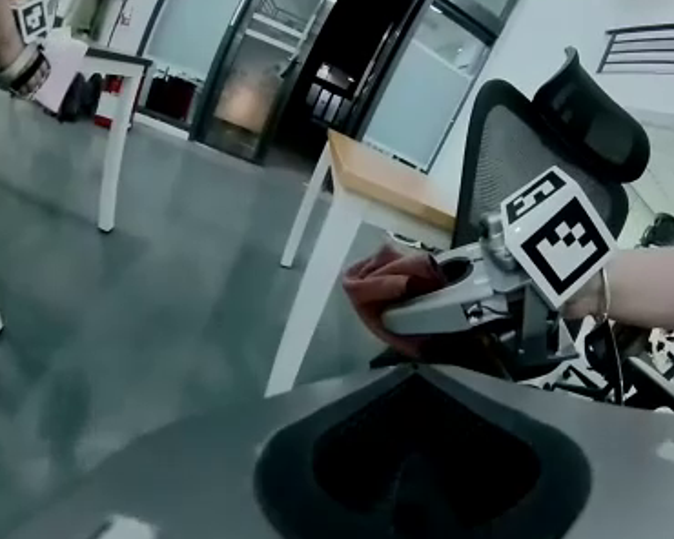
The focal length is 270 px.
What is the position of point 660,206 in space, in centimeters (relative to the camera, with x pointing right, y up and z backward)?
(594.3, 100.4, -281.9)

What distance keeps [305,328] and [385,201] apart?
301mm

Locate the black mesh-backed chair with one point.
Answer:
(534, 144)

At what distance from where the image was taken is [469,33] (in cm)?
219.1

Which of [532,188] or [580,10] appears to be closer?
[532,188]

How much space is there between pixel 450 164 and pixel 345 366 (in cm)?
250.1

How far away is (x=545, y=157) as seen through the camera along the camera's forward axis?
14.35 inches

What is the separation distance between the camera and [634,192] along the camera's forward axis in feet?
9.454

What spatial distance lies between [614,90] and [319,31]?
327.2cm

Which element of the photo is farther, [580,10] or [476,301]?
[580,10]

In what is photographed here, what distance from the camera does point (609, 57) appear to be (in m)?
1.679

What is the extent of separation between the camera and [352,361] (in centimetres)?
111.2

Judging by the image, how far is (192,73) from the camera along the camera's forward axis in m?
2.357

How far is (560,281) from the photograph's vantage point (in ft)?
0.472

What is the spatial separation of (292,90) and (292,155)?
715 mm

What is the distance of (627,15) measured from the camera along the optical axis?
1.331m

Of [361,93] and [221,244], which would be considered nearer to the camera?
[221,244]

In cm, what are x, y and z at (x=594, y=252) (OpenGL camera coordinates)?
(16.7, 0.7, -13.1)

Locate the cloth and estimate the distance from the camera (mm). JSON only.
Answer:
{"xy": [385, 279], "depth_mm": 219}
